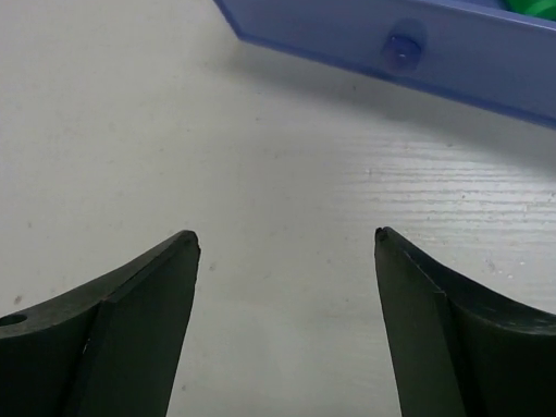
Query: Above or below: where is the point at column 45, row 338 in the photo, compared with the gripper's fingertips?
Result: Below.
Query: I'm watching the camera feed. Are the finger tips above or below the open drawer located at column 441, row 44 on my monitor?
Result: Below.
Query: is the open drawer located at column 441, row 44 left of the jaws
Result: No.
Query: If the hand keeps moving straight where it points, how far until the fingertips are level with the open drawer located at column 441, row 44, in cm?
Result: Around 9.2cm.
